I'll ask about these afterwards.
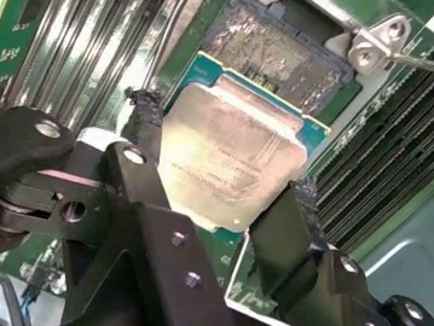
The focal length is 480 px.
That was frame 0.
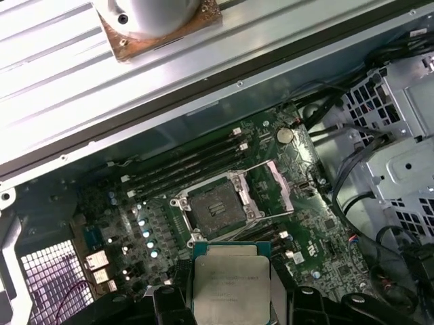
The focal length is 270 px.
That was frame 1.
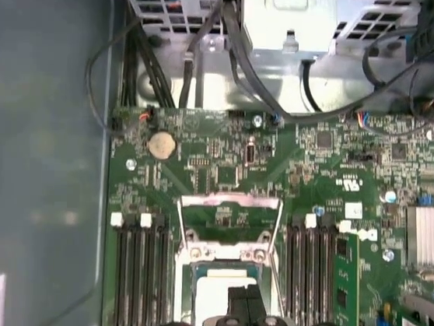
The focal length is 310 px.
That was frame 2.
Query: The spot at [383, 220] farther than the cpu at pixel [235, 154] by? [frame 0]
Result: About 6.7 cm further away.
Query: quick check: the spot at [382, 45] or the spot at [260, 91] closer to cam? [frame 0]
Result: The spot at [260, 91] is nearer.
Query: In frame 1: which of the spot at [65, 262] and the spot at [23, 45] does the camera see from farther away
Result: The spot at [23, 45] is more distant.
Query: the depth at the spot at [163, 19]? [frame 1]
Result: 33.8 cm, roughly.
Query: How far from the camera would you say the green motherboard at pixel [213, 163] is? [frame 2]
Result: Looks like 23.4 cm.
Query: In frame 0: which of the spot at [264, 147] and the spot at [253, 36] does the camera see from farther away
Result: Probably the spot at [253, 36].
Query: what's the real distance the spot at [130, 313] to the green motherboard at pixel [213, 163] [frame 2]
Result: ~12.5 cm
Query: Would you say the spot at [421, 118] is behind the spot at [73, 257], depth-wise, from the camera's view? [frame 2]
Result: yes
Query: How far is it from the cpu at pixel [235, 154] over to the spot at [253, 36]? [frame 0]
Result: Around 5.0 cm, point to point.
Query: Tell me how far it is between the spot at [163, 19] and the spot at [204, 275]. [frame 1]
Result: 31.5 cm or so.
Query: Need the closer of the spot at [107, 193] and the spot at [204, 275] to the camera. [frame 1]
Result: It's the spot at [204, 275].
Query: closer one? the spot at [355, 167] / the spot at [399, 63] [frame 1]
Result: That would be the spot at [399, 63].
